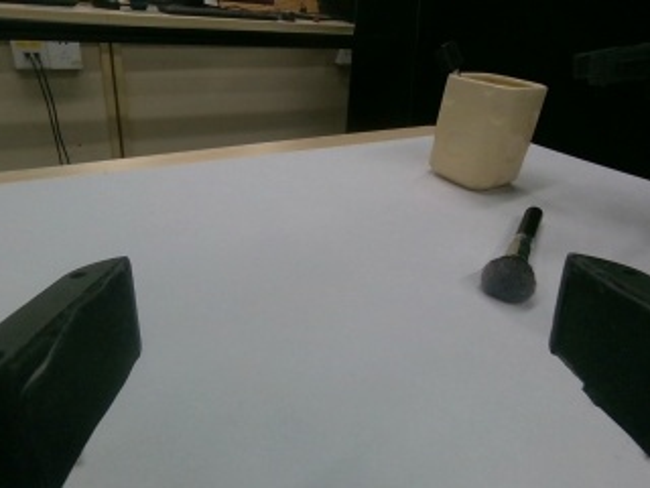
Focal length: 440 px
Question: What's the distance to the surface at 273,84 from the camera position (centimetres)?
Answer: Roughly 169.9 cm.

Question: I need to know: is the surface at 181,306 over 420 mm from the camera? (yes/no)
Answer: No

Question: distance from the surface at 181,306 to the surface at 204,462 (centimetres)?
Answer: I get 10.5 cm.

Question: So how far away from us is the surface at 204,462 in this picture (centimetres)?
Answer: It's 17.6 cm away.

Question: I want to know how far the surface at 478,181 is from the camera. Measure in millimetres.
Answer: The camera is 473 mm from the surface at 478,181.

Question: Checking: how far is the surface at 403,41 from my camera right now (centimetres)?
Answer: Roughly 142.6 cm from the viewpoint.

